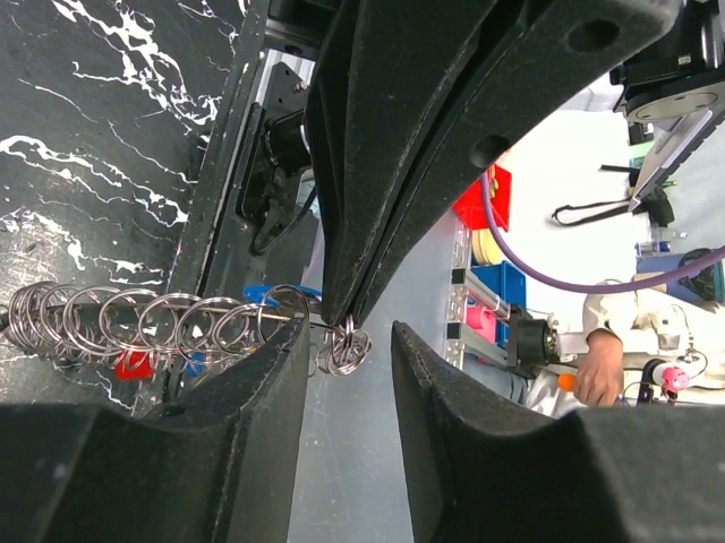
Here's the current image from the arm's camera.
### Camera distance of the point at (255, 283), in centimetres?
46.4 centimetres

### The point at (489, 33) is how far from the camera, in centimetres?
8.1 centimetres

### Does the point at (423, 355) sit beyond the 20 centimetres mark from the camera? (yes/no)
no

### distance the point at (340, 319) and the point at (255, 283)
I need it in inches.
13.0 inches

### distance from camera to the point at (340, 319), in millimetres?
149 millimetres

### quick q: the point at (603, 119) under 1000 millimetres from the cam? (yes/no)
no

